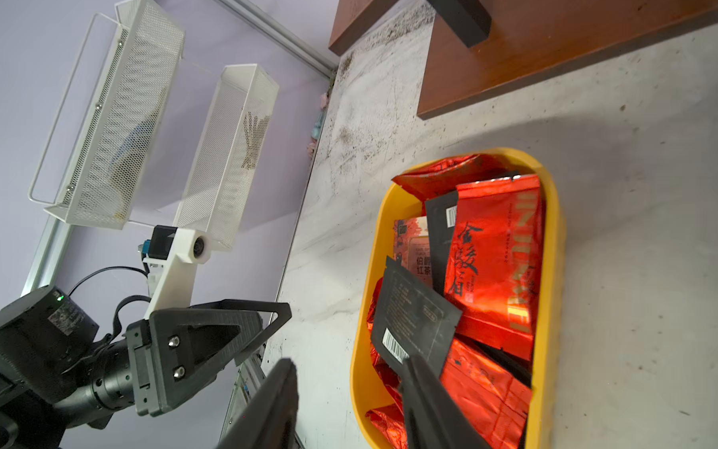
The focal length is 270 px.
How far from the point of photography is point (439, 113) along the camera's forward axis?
1.147ft

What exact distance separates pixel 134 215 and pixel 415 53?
584mm

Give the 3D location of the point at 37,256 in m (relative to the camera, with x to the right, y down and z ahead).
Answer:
(-0.540, 0.051, 0.423)

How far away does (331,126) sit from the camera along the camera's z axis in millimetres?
601

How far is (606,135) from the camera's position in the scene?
0.22 metres

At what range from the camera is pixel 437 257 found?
0.769 ft

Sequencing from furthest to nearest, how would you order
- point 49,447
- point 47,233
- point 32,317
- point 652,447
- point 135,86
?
point 47,233, point 135,86, point 49,447, point 32,317, point 652,447

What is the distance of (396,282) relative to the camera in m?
0.24

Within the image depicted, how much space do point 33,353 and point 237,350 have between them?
0.15 m

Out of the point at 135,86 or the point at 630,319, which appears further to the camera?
the point at 135,86

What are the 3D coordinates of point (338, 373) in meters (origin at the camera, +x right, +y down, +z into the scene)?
(-0.031, 0.200, 0.388)

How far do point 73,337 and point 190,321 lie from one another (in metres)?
0.11

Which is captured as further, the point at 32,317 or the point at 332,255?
the point at 332,255

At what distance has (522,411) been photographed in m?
0.16

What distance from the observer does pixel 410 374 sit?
0.09 m

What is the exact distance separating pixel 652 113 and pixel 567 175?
6.0 cm

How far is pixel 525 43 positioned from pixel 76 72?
0.67 metres

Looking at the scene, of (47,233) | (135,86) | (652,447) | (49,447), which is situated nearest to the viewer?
(652,447)

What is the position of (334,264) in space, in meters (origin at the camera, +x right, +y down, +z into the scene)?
(-0.044, 0.064, 0.464)

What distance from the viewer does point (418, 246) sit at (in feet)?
0.83

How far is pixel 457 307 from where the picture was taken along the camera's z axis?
188mm

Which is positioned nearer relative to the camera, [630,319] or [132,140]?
[630,319]

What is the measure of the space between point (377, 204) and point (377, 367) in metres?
0.22
